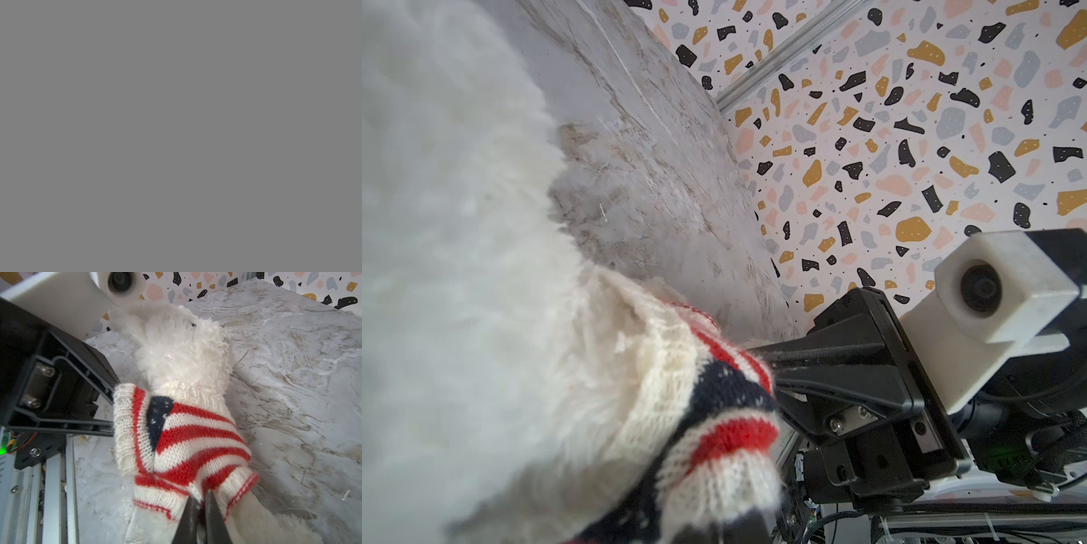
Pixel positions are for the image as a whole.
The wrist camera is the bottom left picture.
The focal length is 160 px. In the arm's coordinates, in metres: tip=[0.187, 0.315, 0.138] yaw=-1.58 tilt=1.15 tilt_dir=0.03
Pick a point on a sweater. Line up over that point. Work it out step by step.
Sweater: pixel (189, 441)
Spot straight below the gripper: (209, 522)
Gap right in the image ≈ -0.005 m
Gap up in the image ≈ 0.028 m
Image right, in the arm's axes = (cos(yaw), sin(yaw)) = (cos(-1.58), sin(-1.58)) = (-0.009, -1.000)
Image up, in the arm's axes = (-sin(yaw), cos(yaw)) = (1.000, -0.009)
Move = gap right × image right + gap up × image up = -0.005 × (-0.009, -1.000) + 0.028 × (1.000, -0.009) = (0.028, 0.005) m
New position = tip + move = (0.187, 0.315) + (0.028, 0.005) = (0.215, 0.320) m
Length of the move = √(0.028² + 0.005²) = 0.028 m
Lined up already (within 0.02 m)? 0.028 ≥ 0.02, so no
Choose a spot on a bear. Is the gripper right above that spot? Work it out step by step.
Bear: pixel (175, 343)
Spot straight below the gripper: (209, 522)
Gap right in the image ≈ -0.021 m
Gap up in the image ≈ 0.120 m
Image right, in the arm's axes = (cos(yaw), sin(yaw)) = (cos(-1.58), sin(-1.58)) = (-0.009, -1.000)
Image up, in the arm's axes = (-sin(yaw), cos(yaw)) = (1.000, -0.009)
Move = gap right × image right + gap up × image up = -0.021 × (-0.009, -1.000) + 0.120 × (1.000, -0.009) = (0.120, 0.020) m
New position = tip + move = (0.187, 0.315) + (0.120, 0.020) = (0.307, 0.335) m
Length of the move = √(0.120² + 0.020²) = 0.122 m
Lined up (within 0.02 m)? 0.122 ≥ 0.02, so no
